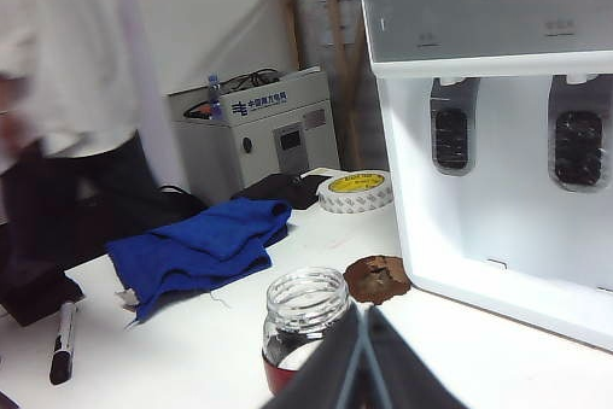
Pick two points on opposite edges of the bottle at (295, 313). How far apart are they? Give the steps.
Real span ≈ 6.0 cm
Edge pixels: (261, 355), (332, 269)
Span in pixels = √((332 − 261)² + (355 − 269)²) = 112 px
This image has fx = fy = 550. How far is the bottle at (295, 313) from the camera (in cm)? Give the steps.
Depth = focal length × real span / span in pixels = 550 × 6.0 / 112 = 29.5 cm
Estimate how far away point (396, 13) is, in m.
0.420
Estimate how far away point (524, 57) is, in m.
0.354
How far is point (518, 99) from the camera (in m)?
0.427
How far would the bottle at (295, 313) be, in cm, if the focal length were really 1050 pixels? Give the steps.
Depth = focal length × real span / span in pixels = 1050 × 6.0 / 112 = 56.2 cm
